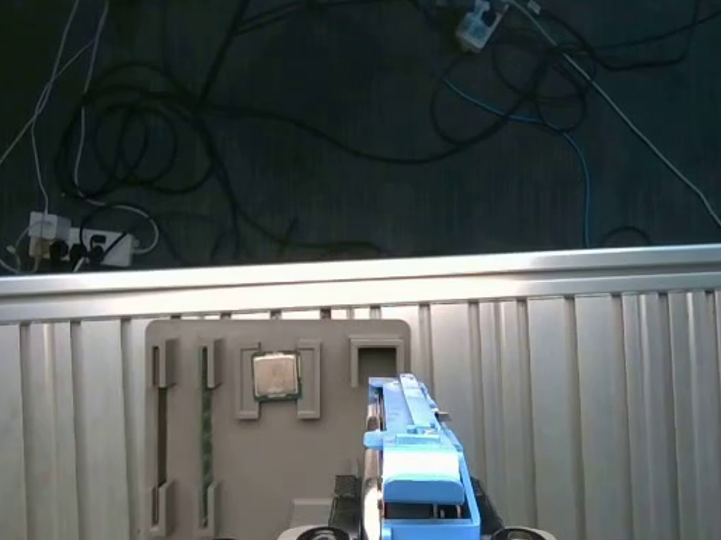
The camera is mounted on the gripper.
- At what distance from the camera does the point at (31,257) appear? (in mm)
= 1258
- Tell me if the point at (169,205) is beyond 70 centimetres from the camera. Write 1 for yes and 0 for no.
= 1
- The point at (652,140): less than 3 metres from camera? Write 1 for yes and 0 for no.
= 1
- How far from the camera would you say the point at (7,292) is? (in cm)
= 44.2
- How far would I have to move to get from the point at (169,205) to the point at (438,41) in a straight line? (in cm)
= 73.2
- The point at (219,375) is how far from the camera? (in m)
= 0.425
